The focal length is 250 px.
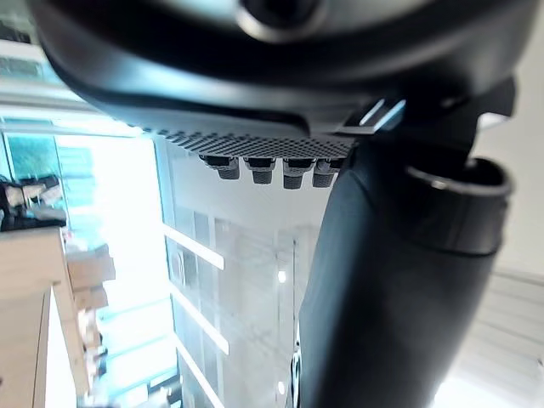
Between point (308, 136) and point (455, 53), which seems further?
point (308, 136)

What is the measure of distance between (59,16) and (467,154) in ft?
0.234

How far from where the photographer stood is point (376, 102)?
0.154 ft

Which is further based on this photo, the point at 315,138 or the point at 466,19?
the point at 315,138

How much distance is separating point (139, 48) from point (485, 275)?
0.228 ft

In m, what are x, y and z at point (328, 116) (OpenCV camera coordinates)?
(0.009, -0.020, 0.050)

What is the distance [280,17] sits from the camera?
3.7 cm

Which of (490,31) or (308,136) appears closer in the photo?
(490,31)

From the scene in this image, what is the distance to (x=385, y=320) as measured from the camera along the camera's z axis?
1.98 inches

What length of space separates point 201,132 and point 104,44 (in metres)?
0.025

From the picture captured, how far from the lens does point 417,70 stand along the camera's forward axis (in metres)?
0.041

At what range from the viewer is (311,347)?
0.062 meters

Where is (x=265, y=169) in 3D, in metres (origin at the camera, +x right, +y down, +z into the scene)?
(-0.009, -0.025, 0.132)

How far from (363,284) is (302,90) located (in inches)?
1.50

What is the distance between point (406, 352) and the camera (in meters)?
0.051

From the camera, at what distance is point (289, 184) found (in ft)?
0.522

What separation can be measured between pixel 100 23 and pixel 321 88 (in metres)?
0.035

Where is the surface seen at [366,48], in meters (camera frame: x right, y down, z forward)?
(0.013, -0.026, 0.039)

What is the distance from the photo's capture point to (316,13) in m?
0.037

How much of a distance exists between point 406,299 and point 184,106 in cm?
5.7

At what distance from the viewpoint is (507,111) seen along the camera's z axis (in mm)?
46
